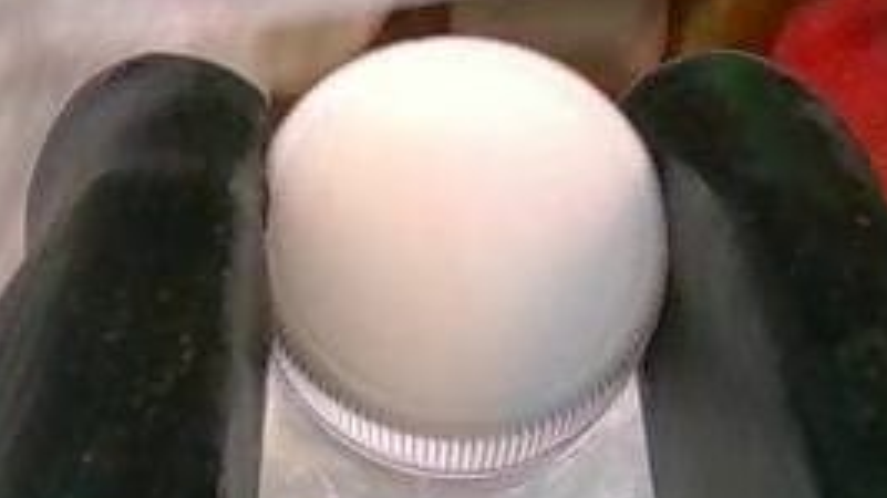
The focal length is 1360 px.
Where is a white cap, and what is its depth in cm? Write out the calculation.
Position in the image: (466, 204)
Edge pixels: (466, 38), (466, 473)
Span in the image = 473 - 38 = 435 px
Actual span: about 2.9 cm
Depth = focal length * actual span / span in the image = 1360 * 2.9 / 435 = 9.1 cm
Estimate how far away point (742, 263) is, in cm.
7.5
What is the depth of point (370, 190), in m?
0.09
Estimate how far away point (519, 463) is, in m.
0.09
